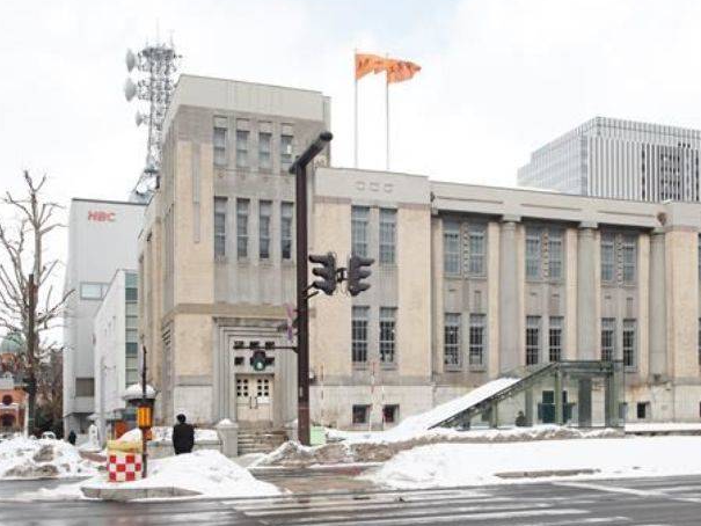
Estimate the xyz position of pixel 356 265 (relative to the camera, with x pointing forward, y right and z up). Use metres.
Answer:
(24.34, 0.15, -0.07)

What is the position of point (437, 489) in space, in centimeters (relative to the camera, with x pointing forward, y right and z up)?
(2154, 198, -516)

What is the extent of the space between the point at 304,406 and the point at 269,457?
10.1ft

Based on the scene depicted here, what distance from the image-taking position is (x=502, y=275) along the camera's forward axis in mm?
47863

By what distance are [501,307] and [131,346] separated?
26.8 metres

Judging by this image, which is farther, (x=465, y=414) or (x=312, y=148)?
(x=465, y=414)

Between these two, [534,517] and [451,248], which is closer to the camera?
[534,517]

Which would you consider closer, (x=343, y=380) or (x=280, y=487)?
(x=280, y=487)

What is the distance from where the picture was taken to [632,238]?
168 feet

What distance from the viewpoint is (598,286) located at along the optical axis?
4986 centimetres

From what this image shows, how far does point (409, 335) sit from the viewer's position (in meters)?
44.9

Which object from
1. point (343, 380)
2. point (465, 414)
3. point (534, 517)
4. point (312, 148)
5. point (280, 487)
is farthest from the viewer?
point (343, 380)

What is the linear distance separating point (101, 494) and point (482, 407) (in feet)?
62.0

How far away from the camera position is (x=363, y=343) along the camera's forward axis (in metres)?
44.3

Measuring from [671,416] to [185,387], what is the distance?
83.7 ft

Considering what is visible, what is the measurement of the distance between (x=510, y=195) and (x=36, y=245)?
2301 cm

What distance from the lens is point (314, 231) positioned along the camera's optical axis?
43482 mm

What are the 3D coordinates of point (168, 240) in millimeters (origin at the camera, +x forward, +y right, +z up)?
(44988, -8634, 1073)

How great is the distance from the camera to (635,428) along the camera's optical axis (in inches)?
1618

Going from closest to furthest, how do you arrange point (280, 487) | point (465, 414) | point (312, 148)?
1. point (280, 487)
2. point (312, 148)
3. point (465, 414)

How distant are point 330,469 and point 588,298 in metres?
24.8

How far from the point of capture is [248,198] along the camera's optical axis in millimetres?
43033

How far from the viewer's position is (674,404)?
163 ft
